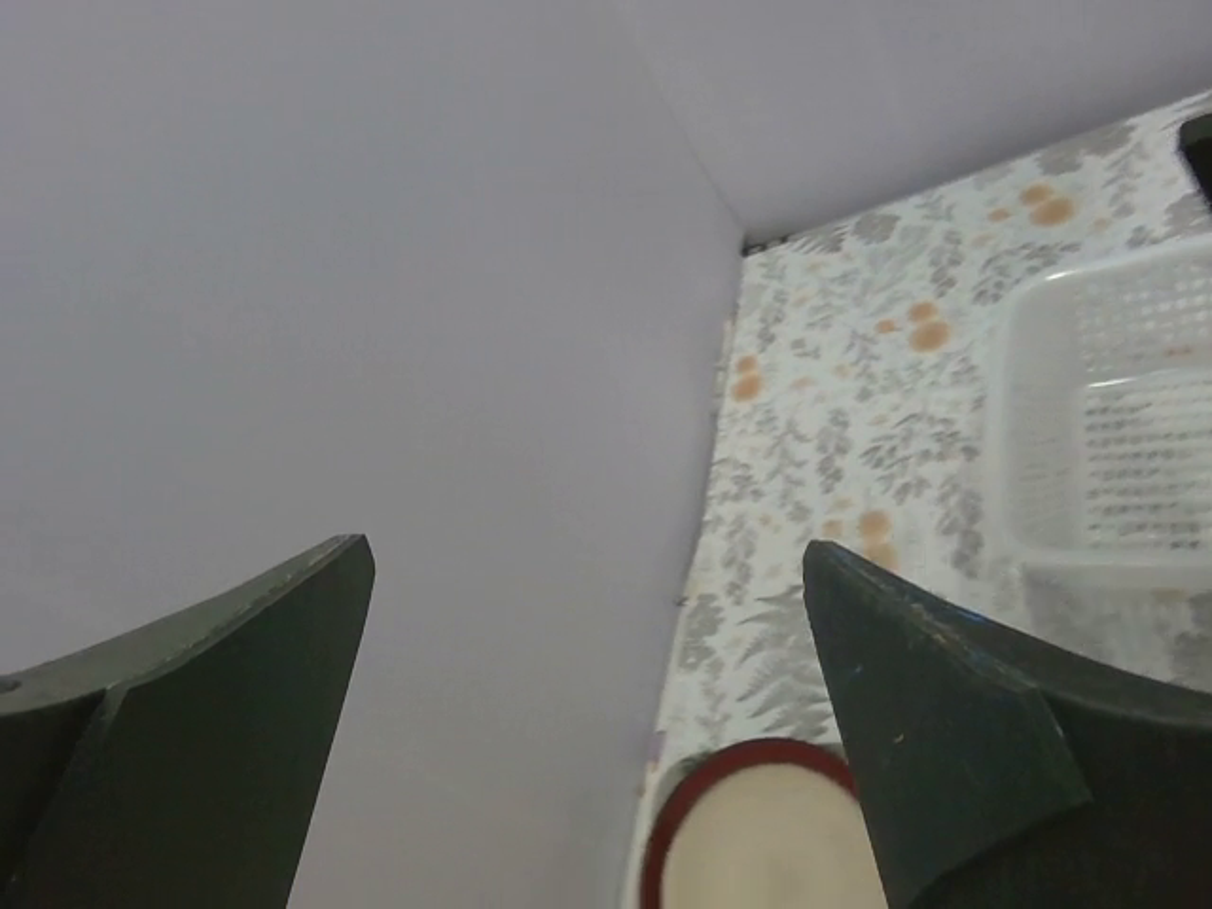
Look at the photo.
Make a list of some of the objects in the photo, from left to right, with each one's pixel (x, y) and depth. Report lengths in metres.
white plate with red rim: [758, 822], 0.557 m
white plastic basket: [1099, 402], 0.615 m

